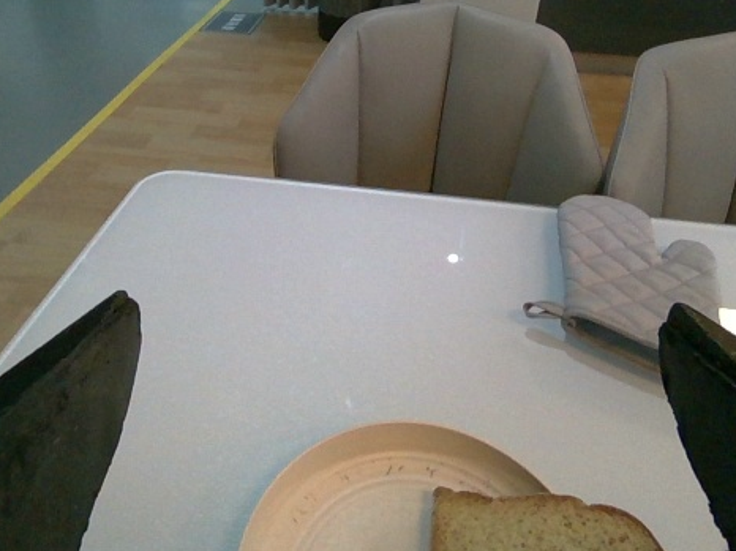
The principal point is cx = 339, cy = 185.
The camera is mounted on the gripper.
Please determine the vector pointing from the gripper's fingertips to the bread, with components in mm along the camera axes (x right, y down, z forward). 75, 193, 296
